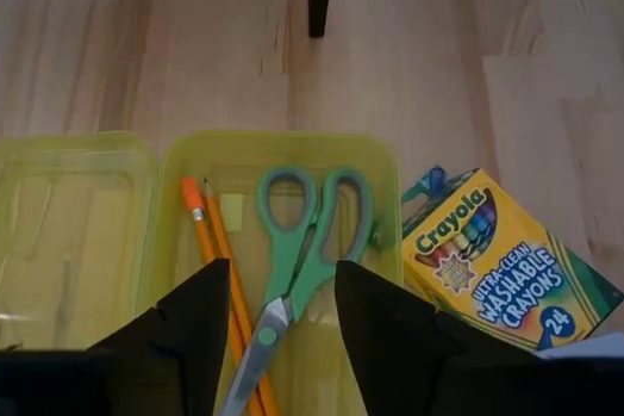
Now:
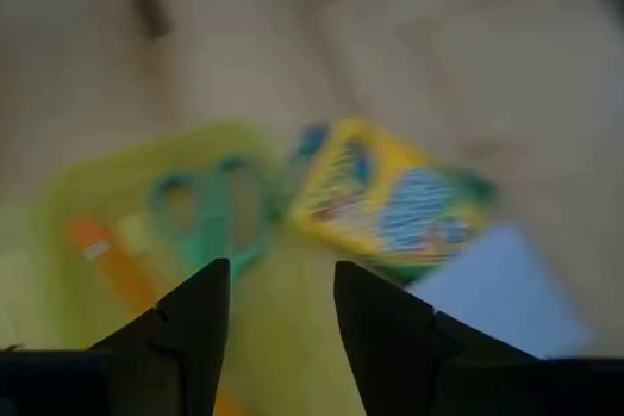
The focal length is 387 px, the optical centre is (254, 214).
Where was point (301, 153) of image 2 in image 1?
[420, 191]
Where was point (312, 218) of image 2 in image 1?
[415, 259]
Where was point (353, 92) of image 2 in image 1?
[488, 149]
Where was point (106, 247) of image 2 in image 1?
[208, 215]
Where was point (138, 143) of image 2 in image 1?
[265, 130]
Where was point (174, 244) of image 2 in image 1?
[270, 235]
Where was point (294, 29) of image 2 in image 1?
[448, 70]
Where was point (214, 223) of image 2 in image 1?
[315, 228]
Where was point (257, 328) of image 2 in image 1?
[322, 341]
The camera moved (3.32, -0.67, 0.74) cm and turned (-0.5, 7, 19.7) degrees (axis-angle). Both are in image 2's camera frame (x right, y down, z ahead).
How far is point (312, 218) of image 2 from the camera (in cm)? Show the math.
Match in image 1: (415, 259)
Lens distortion: small
With the camera's turn undone = (415, 259) rotated by (0.5, -7, -19.7) degrees = (368, 207)
Disparity in x = 368 − 312 = 56 px
Pixels from centre = 368 − 254 = 114 px
Depth = (focal length × move right − pixels from centre × move ahead) ÷ disparity = (387 × 3.32 − 114 × 0.74) ÷ 56 = (1284.84 − 84.36) ÷ 56 = 1200.48 ÷ 56 = 21.4 cm
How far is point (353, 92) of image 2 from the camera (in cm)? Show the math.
Match in image 1: (488, 149)
Lens distortion: small
With the camera's turn undone = (488, 149) rotated by (0.5, -7, -19.7) degrees = (396, 86)
Disparity in x = 396 − 353 = 43 px
Pixels from centre = 396 − 254 = 142 px
Depth = (focal length × move right − pixels from centre × move ahead) ÷ disparity = (387 × 3.32 − 142 × 0.74) ÷ 43 = (1284.84 − 105.08) ÷ 43 = 1179.76 ÷ 43 = 27.4 cm
